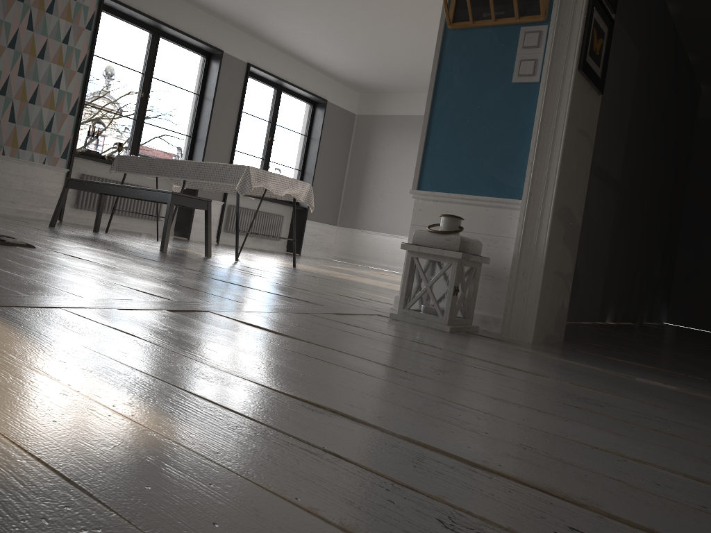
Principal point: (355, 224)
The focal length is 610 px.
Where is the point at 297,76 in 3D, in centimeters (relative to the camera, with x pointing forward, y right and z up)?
(964, -91, 232)

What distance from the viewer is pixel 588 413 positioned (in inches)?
52.3

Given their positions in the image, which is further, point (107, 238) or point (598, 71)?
point (107, 238)

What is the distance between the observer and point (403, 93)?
10429 mm

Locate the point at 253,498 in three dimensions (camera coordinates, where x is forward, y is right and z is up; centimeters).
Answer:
(62, -10, -28)

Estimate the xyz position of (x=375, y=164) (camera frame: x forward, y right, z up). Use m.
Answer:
(10.58, 0.34, 1.04)

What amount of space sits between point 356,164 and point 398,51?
9.37 ft

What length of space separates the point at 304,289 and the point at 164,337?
1.97 meters

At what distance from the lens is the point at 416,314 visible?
2543 millimetres

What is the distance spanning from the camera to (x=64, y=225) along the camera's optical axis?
631 cm

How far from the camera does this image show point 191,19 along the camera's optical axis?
795 cm

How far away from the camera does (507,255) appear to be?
2.69 metres

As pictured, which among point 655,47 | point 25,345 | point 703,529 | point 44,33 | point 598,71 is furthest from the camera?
point 44,33

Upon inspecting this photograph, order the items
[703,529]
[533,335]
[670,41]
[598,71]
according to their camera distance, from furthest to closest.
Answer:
[670,41], [598,71], [533,335], [703,529]

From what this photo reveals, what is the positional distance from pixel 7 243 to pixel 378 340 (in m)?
2.06

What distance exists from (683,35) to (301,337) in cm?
624

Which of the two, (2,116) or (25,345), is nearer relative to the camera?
(25,345)

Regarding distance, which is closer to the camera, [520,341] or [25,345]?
[25,345]

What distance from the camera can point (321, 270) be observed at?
19.7 ft

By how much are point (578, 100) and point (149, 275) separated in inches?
79.2

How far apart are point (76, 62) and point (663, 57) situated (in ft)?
20.0

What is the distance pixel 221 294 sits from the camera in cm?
240

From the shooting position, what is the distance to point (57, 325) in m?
1.30
